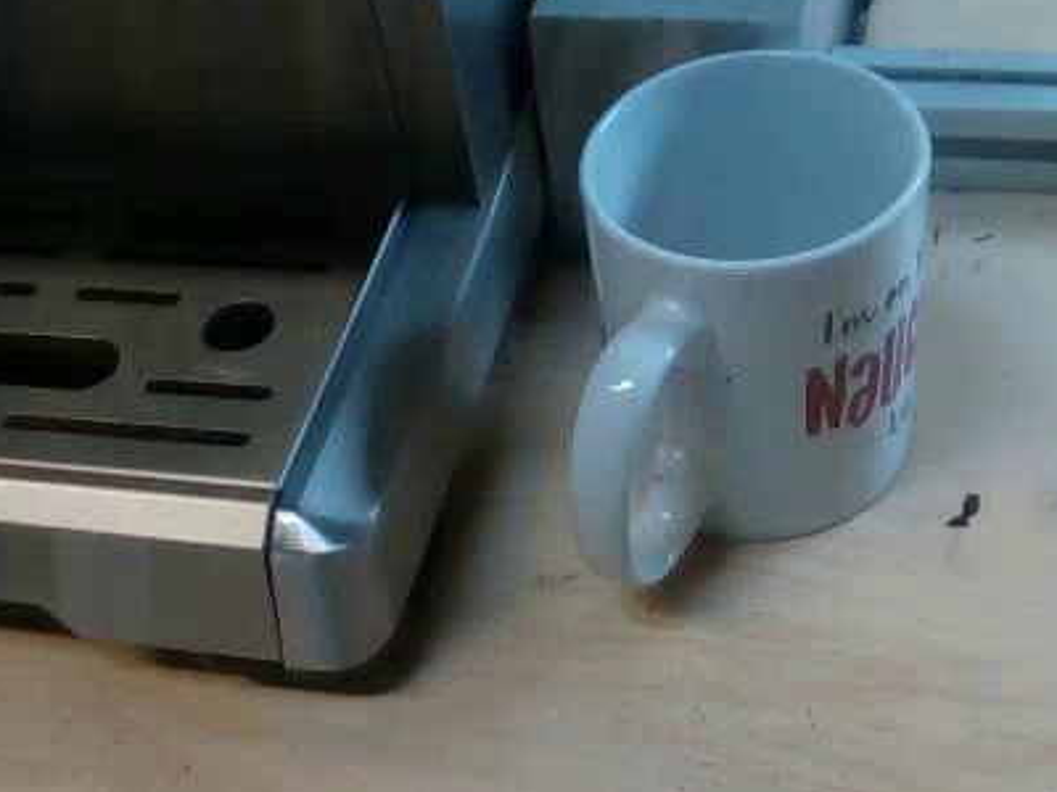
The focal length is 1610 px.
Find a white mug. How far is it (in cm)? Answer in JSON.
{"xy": [757, 180], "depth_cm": 42.1}
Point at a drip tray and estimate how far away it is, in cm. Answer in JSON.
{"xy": [186, 455], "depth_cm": 39.3}
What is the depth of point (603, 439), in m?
0.361
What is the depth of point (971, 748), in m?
0.381
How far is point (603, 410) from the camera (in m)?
0.360
